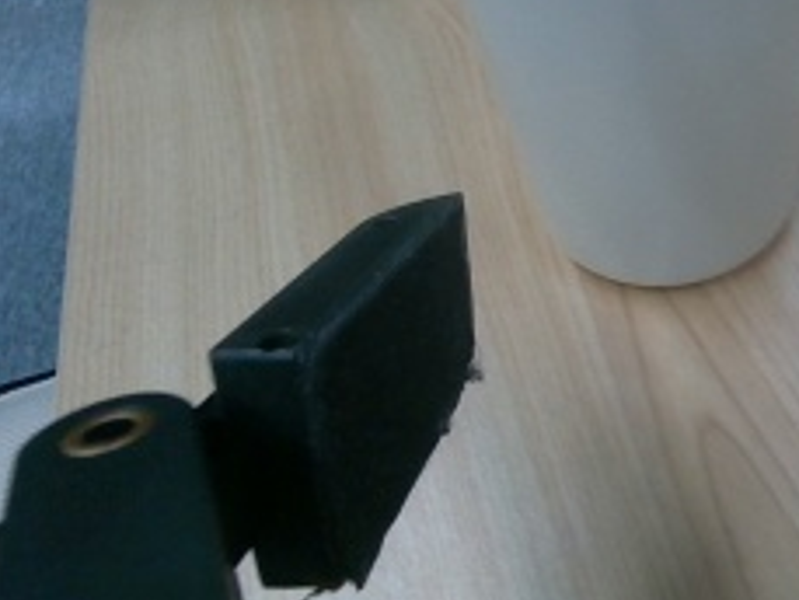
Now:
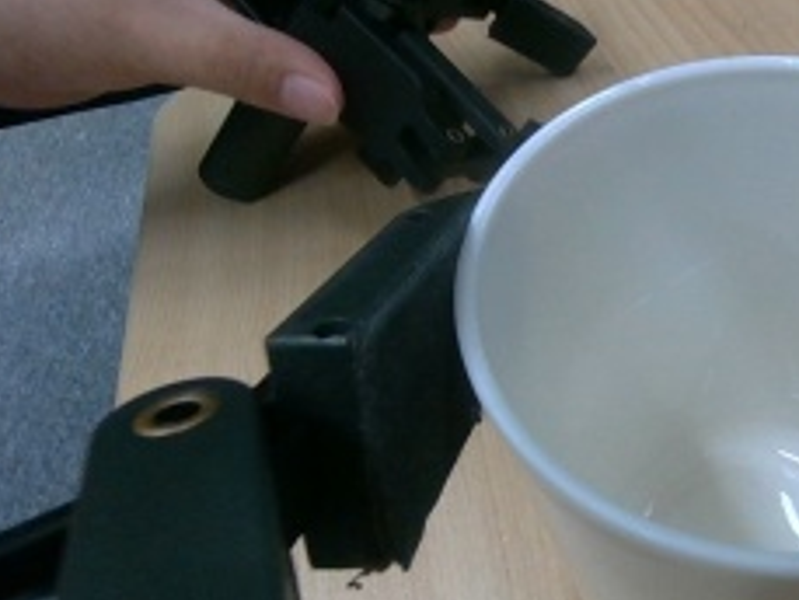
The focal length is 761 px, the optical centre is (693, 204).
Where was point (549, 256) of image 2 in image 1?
out of view
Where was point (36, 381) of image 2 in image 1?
[19, 233]
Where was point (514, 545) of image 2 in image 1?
[459, 149]
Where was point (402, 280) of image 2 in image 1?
on the gripper
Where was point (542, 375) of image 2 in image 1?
out of view
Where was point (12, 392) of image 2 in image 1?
out of view
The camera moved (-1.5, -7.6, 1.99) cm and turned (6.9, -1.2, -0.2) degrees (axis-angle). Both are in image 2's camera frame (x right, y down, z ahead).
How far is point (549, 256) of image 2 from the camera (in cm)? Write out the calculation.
In image 1: out of view, so can't triangulate
Estimated depth ≈ 10.0 cm
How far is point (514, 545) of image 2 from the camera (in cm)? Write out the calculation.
In image 1: (459, 149)
Lens distortion: small
Without the rotation = (459, 149) rotated by (-6.9, 1.2, 0.2) degrees = (477, 240)
Disparity in y = 240 − 545 = -305 px
Pixels from centre = 240 − 204 = 36 px
Depth = (focal length × move down − pixels from centre × move ahead) / disparity = (761 × (-7.6) − 36 × 1.99) / (-305) = (-5783.6 − 71.64) / (-305) = -5855.24 / (-305) = 19.2 cm
